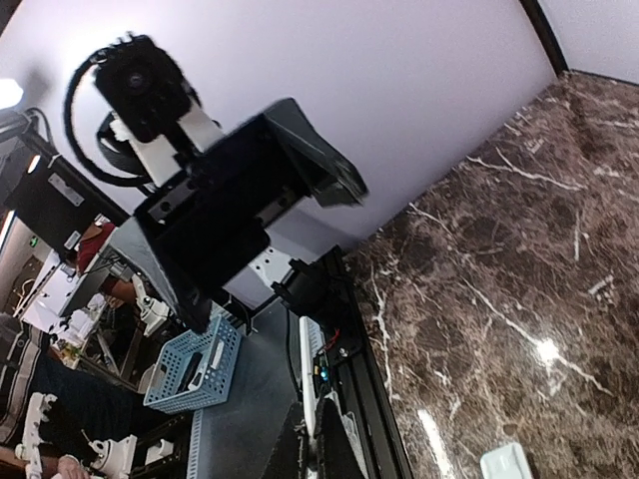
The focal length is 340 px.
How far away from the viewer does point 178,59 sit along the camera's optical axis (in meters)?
0.55

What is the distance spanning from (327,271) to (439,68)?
501 millimetres

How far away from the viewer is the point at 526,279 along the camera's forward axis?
39.8cm

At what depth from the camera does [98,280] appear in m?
0.85

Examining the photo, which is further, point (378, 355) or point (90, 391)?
point (90, 391)

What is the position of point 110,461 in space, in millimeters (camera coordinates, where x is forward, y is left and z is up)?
(692, 550, -609)

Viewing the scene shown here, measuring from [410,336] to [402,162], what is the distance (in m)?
0.38

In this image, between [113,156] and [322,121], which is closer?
[113,156]

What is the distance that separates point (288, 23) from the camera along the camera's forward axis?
1.786ft

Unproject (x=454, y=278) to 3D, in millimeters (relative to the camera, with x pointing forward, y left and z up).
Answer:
(492, -222, -59)

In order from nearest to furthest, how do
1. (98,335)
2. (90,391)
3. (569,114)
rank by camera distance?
(569,114) → (90,391) → (98,335)

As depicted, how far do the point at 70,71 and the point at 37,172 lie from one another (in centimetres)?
31.2

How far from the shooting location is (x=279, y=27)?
546mm

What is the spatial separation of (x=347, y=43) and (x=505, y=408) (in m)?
0.64

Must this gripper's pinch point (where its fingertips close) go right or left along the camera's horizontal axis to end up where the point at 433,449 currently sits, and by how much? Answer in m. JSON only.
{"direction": "right", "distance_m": 0.148}

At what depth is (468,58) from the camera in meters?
0.60

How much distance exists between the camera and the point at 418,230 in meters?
0.63

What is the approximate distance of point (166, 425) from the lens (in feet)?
2.41

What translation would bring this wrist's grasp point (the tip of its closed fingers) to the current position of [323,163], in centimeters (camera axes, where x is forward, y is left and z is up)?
(4.9, -0.5, 8.5)

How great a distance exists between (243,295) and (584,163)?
78.3 centimetres

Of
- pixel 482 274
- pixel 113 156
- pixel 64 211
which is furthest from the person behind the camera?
pixel 64 211

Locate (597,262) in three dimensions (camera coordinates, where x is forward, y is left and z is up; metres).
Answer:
(0.326, -0.363, -0.029)

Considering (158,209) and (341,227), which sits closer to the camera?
(158,209)

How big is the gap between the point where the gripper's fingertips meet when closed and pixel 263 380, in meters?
0.61

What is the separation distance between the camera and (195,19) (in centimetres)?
51.5

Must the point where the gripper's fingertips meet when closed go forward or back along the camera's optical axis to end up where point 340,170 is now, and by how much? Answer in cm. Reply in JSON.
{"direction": "forward", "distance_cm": 4.2}

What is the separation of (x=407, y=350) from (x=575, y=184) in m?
0.37
